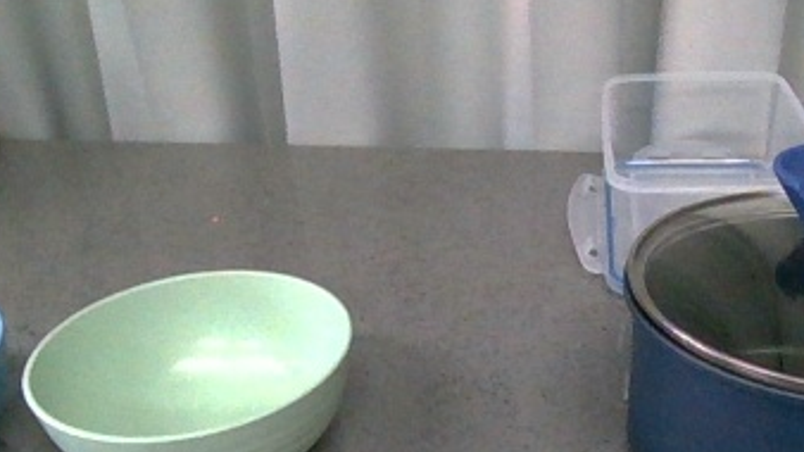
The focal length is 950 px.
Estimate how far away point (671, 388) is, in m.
0.367
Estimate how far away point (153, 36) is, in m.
0.742
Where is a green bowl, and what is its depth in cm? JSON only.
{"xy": [191, 379], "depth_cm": 45.9}
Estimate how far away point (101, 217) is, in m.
0.664
